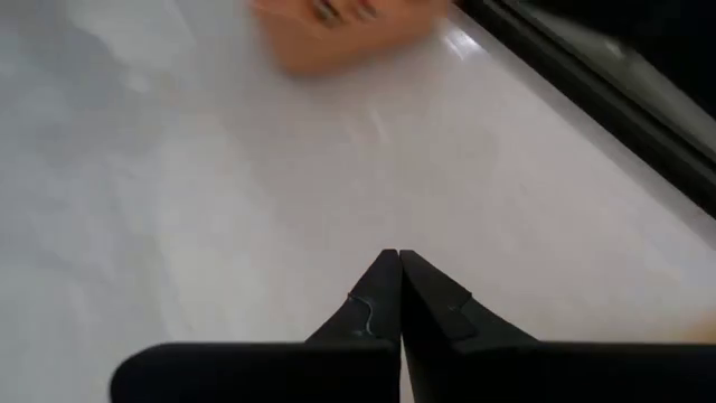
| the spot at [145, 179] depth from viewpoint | 0.223 meters. |
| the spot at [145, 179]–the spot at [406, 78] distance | 0.183 meters. |
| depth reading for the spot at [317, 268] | 0.195 meters. |
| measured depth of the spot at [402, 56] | 0.266 meters. |
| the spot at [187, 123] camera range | 0.242 meters. |
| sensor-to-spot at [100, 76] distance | 0.263 meters. |
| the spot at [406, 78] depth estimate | 0.256 meters. |
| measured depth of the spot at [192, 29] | 0.285 meters. |
